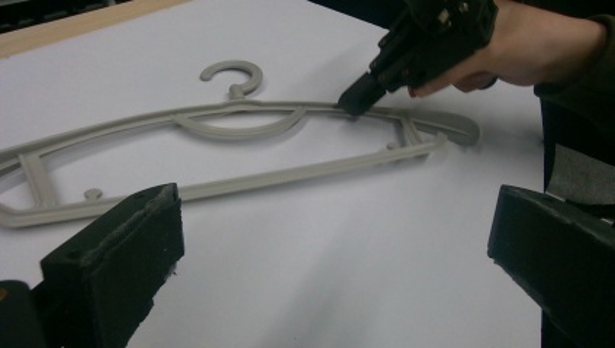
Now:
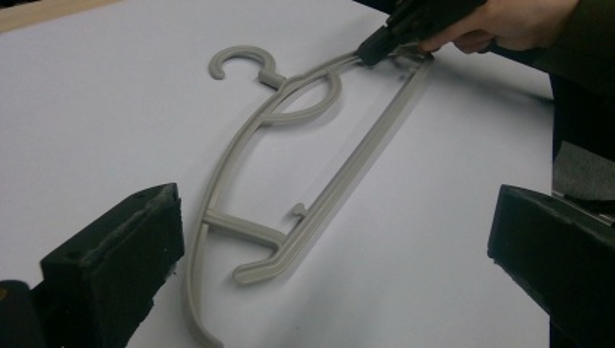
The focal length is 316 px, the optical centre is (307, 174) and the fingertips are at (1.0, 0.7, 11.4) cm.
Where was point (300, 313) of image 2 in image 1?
[294, 316]
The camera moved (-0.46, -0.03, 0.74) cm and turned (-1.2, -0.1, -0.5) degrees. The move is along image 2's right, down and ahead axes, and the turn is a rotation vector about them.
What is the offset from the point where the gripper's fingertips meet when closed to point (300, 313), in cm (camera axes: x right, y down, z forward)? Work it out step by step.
Match in image 1: (294, 316)
Lens distortion: small
With the camera's turn undone = (294, 316) rotated by (1.2, 0.1, 0.5) degrees = (293, 308)
Shift in x = 293 - 300 = -7 px, too small to triangulate
Depth by eye ≈ 17.6 cm
Right of the camera = (x - centre x) * depth / focal length = (300 - 307) * 17.6 / 316 = -0.4 cm
Down from the camera = (y - centre y) * depth / focal length = (313 - 174) * 17.6 / 316 = 7.7 cm
From the fingertips = (right, down, depth) - fingertips = (-0.4, 7.7, 17.6) - (1.0, 0.7, 11.4) = (-1.4, 7.0, 6.2) cm
Between the fingers? no
